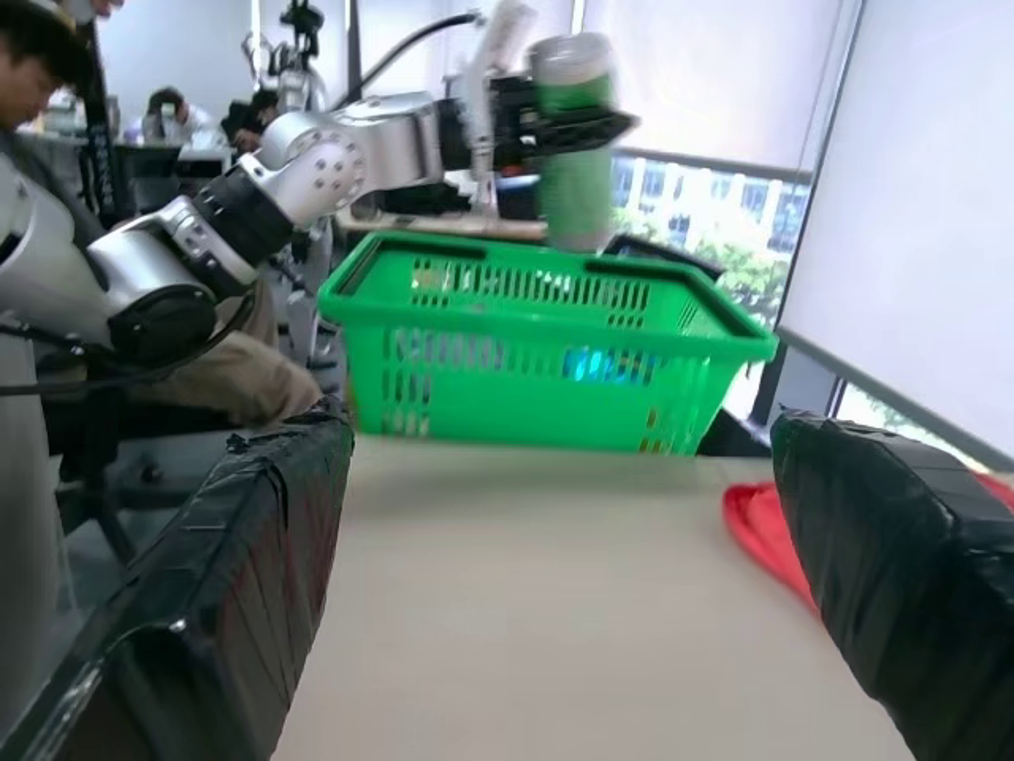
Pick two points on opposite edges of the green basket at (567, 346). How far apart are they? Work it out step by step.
Real span ≈ 35.6 cm
Edge pixels: (339, 327), (751, 363)
Apparent span = √((751 − 339)² + (363 − 327)²) = 414 px
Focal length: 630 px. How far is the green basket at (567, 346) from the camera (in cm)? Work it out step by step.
Depth = focal length × real span ÷ apparent span = 630 × 35.6 ÷ 414 = 54.2 cm
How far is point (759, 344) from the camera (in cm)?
53.5
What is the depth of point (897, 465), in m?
0.071
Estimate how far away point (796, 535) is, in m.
0.094
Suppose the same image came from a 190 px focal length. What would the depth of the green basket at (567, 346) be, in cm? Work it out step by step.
Depth = focal length × real span ÷ apparent span = 190 × 35.6 ÷ 414 = 16.3 cm
